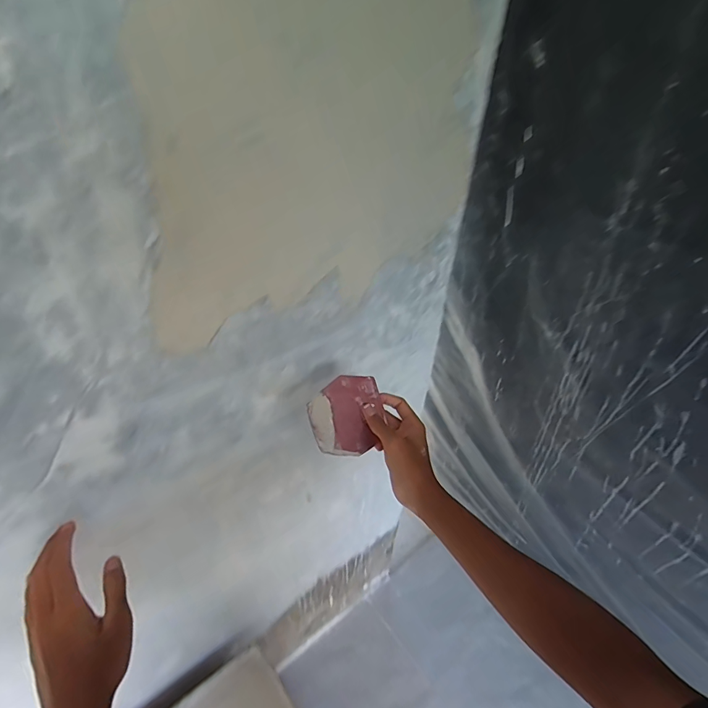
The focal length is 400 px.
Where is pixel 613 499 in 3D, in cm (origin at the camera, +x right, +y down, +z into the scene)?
(51.0, 28.5, 78.8)

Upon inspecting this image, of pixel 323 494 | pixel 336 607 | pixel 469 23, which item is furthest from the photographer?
pixel 336 607

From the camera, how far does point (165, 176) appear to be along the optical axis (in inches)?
13.29

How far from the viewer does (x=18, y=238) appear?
28.4cm

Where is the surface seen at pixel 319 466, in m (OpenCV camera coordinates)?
(-0.060, 0.195, 0.699)

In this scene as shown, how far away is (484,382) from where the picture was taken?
3.039ft

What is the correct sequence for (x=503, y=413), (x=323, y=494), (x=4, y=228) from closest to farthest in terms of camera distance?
1. (x=4, y=228)
2. (x=323, y=494)
3. (x=503, y=413)

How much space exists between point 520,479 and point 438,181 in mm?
833

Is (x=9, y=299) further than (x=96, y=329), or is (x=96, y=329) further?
(x=96, y=329)

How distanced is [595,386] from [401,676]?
103.3 cm

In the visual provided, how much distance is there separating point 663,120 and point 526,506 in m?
0.967

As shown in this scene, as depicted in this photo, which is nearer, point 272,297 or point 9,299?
point 9,299

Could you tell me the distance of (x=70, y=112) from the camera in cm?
26.6

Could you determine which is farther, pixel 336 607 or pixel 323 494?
pixel 336 607

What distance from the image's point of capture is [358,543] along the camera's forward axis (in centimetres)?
105.0

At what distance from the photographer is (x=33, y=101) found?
0.253 metres

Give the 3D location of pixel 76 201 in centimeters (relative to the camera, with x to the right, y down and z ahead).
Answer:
(-20.3, -11.1, 29.4)

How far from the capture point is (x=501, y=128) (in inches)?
22.03

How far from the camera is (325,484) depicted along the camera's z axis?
74.1cm

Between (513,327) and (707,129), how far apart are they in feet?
1.312

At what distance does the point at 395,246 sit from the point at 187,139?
0.271 meters

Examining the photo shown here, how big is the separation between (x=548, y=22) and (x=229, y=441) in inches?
24.38

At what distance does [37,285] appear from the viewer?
1.003 feet
